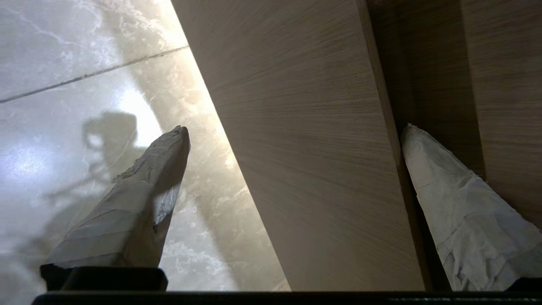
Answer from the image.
At what distance from the camera does pixel (x=170, y=67) appear?
[A] 20.3 inches [B] 39.8 inches [C] 10.4 inches
A
How far from the camera would you say pixel (x=132, y=209) is?
[A] 1.8 inches [B] 4.7 inches [C] 2.9 inches [D] 1.1 inches
C
I'd like to know the distance between pixel (x=353, y=126) and pixel (x=65, y=101).
[A] 73.6 inches [B] 19.7 inches [C] 47.4 inches [D] 30.5 inches
B
Give me the depth of pixel (x=65, y=101).
[A] 17.8 inches [B] 8.2 inches
A
the depth at pixel (x=136, y=27)?
[A] 19.1 inches [B] 9.5 inches
A
